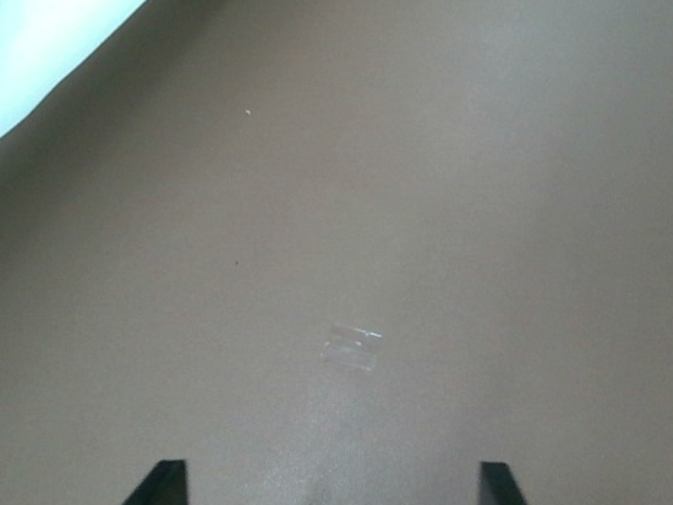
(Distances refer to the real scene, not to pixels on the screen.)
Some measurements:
how far the spot at column 114, row 273 from the spot at column 13, row 450
Round it.
~10 centimeters

distance from camera to the spot at column 446, row 411? Round it.
~28 centimeters

Judging from the image, how far is the spot at column 446, row 411 from the spot at column 98, row 93? Round it.
~33 centimeters

Work out how much farther the spot at column 98, row 93 lies from the camera than the spot at column 468, row 211 does. Round it.
~7 centimeters

Tell me how much more distant the spot at column 314, row 33 is than the spot at column 13, row 450. Round it.
~16 centimeters

